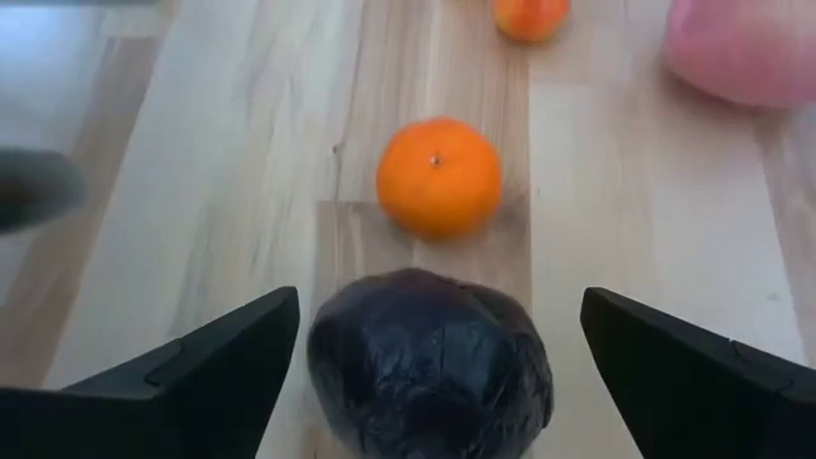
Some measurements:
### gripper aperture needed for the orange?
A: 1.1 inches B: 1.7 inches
B

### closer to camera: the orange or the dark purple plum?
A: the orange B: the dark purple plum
B

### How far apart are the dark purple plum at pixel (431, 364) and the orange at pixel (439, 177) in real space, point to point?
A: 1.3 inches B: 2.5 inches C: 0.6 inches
B

